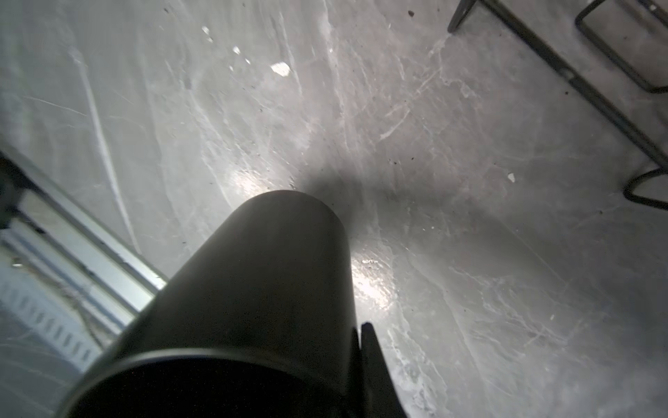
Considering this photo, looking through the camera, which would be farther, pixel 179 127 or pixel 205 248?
pixel 179 127

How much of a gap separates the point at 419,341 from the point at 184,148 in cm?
23.5

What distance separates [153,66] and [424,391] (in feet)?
1.054

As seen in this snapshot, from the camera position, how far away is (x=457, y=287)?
0.572ft

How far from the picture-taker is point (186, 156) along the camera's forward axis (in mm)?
187

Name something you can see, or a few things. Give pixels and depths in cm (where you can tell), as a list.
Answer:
- matte black cylindrical mug (260, 289)
- grey marbled tabletop (470, 181): 16.4 cm

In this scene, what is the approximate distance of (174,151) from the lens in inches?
7.39

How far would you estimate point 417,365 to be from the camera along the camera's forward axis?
0.186 m

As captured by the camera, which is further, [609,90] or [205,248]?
[609,90]

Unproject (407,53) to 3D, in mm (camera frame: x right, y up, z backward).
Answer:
(39, 94, -158)

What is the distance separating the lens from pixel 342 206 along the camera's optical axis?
17.7cm

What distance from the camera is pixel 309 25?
0.535 feet

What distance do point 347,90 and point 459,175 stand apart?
0.317 ft

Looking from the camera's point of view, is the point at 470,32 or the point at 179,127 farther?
the point at 179,127

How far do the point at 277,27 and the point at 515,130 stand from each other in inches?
6.96

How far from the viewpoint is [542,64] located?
14.9 cm

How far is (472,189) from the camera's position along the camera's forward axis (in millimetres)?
164

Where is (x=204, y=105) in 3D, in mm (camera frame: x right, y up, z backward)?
(-112, 70, -180)
